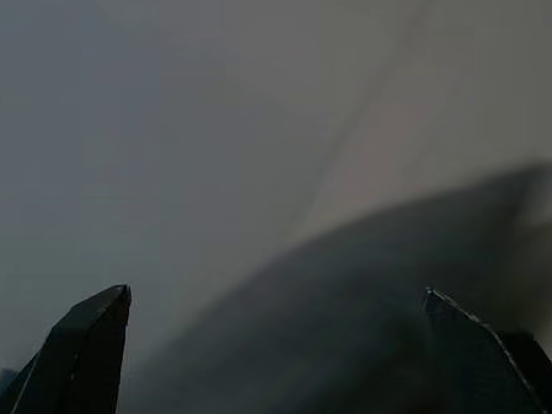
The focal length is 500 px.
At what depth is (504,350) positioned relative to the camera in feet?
0.277

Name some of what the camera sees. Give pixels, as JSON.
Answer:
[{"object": "blurred pillow", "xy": [336, 390]}]

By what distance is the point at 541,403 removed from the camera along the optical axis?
0.245ft

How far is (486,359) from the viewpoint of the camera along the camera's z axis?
89 millimetres

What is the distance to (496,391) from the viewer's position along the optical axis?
0.085 m

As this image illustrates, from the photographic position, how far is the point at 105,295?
0.335ft

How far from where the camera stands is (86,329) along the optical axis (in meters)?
0.081
